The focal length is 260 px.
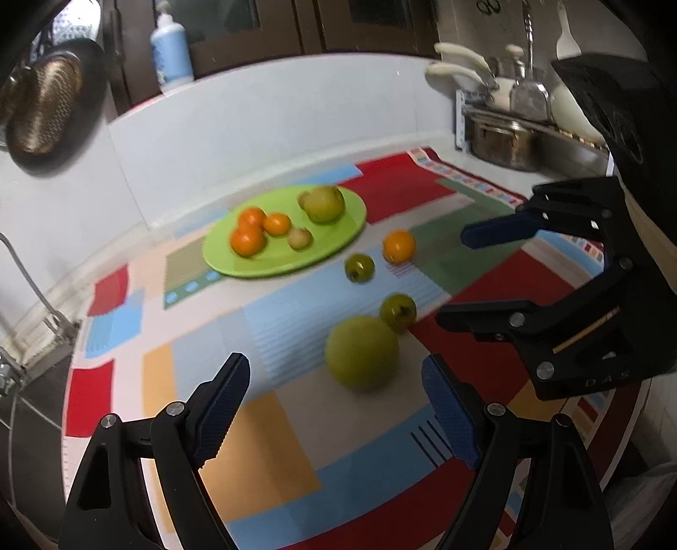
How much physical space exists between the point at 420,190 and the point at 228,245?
300 millimetres

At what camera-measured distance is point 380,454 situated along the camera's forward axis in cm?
13.4

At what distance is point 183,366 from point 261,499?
0.137m

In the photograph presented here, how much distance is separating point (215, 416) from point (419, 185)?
1.386ft

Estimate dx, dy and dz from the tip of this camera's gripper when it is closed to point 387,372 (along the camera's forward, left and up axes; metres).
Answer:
(0.022, -0.033, -0.018)

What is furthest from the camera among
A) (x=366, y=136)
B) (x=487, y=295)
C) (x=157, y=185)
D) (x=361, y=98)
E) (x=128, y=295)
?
(x=366, y=136)

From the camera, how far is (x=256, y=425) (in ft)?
0.516

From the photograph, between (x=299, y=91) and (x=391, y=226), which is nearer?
(x=391, y=226)

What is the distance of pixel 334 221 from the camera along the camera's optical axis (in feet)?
1.061

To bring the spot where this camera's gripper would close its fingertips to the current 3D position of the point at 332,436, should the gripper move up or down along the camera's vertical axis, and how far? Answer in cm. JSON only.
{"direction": "down", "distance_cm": 6.1}

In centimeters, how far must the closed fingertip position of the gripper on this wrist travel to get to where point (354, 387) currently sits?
4.1

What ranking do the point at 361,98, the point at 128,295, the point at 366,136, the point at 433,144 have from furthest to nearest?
the point at 433,144
the point at 366,136
the point at 361,98
the point at 128,295

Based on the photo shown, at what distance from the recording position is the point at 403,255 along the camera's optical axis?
0.800 feet

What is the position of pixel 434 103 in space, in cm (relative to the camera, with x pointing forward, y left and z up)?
(47.0, -23.6, 43.7)

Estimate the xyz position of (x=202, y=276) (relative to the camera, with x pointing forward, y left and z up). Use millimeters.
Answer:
(296, 167, 14)

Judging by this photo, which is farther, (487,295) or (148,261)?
(148,261)

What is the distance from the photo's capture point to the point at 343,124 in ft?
1.384

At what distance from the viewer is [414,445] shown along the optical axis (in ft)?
0.440

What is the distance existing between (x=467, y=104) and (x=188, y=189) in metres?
0.639

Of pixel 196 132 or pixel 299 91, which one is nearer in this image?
pixel 196 132

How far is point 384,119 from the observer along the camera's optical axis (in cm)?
45.1

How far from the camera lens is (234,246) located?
0.928ft

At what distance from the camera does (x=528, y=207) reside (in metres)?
0.121

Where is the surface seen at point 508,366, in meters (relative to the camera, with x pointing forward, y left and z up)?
(0.158, -0.130, -0.059)

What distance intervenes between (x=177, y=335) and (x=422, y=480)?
24.9 cm

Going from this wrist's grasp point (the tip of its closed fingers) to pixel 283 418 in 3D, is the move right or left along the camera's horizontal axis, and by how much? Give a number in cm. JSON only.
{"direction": "left", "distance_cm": 3.5}

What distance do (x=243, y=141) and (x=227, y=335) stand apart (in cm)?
32.0
